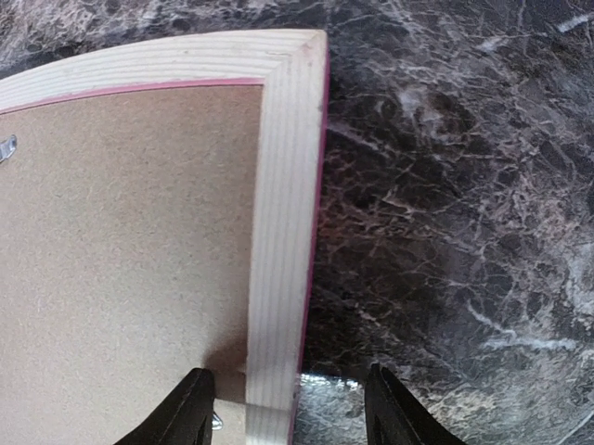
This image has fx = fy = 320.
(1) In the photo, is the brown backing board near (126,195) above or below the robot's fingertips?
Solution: Above.
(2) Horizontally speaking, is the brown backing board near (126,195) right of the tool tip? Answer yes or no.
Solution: No.
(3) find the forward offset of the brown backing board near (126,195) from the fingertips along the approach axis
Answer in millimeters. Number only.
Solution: 26
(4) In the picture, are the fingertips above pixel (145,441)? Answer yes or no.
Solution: Yes.
